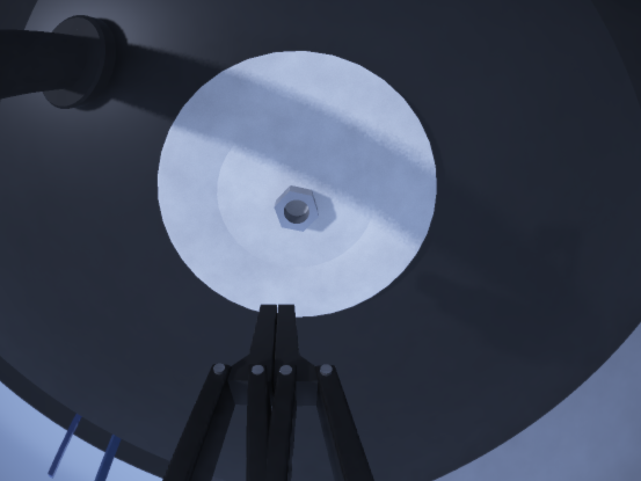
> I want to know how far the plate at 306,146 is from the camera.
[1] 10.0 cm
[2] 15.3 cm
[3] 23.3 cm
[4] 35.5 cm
3
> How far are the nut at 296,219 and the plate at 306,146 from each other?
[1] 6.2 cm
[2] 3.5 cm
1
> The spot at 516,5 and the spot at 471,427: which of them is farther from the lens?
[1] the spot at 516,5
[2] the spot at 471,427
2
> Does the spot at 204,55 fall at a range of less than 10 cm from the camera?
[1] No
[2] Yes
1
